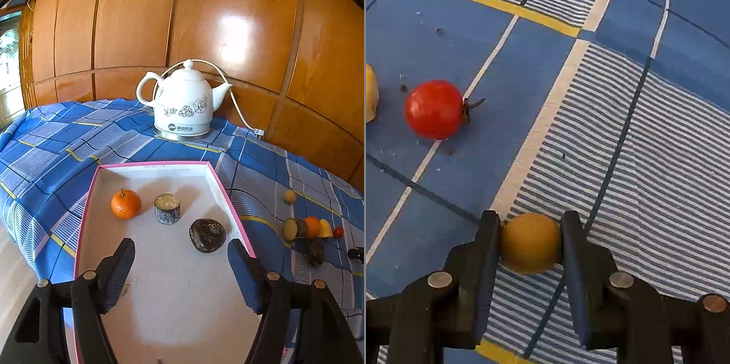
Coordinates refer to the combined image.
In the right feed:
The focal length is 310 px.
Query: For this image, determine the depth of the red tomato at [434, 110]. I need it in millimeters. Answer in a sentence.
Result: In camera coordinates, the red tomato at [434, 110] has a depth of 125 mm.
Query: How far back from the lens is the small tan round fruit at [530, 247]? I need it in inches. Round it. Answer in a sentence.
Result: Looking through the camera, the small tan round fruit at [530, 247] is about 4 in away.
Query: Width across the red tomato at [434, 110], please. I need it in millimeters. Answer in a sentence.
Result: To fit around the red tomato at [434, 110], the fingers should spread 27 mm.
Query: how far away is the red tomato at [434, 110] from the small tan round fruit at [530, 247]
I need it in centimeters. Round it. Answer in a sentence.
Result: Taking depth into account, the small tan round fruit at [530, 247] and the red tomato at [434, 110] are 7 cm apart.
